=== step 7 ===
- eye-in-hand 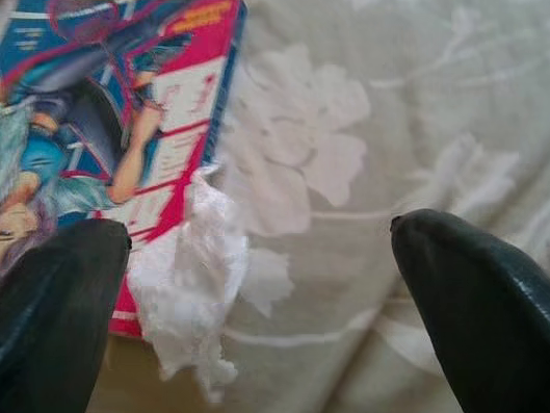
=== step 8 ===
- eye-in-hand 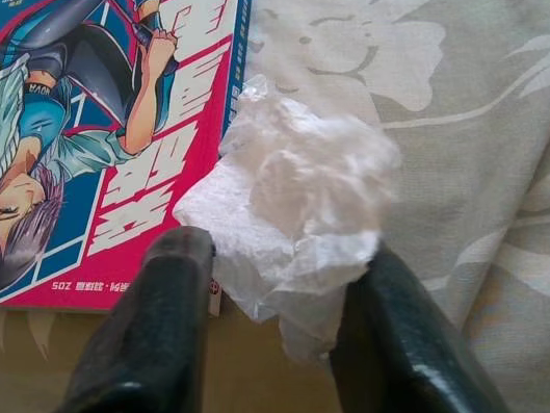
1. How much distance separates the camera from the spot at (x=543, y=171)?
Approximately 12.3cm
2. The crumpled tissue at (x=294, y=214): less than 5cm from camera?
No
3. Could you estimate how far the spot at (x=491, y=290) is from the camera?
Approximately 11.6cm
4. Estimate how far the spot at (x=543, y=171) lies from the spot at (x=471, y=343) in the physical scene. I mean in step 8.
Approximately 5.4cm
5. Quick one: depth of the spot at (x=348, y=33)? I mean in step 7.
Approximately 24.5cm
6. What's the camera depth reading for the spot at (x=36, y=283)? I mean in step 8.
Approximately 15.3cm
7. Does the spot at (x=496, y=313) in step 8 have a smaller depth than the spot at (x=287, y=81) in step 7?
Yes
